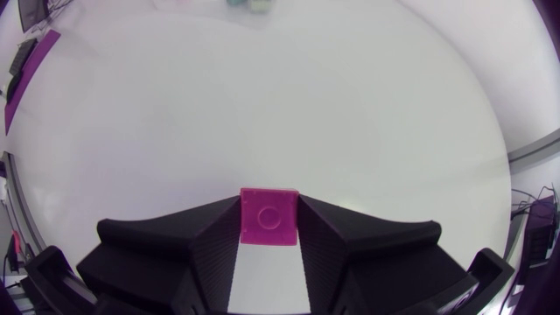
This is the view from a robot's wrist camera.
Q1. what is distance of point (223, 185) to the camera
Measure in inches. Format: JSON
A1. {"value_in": 7.4}

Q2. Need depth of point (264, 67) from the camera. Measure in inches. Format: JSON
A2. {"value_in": 9.0}

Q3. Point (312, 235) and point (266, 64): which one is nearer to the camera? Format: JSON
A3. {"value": "point (312, 235)"}

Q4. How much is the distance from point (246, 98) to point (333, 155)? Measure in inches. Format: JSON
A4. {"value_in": 4.5}

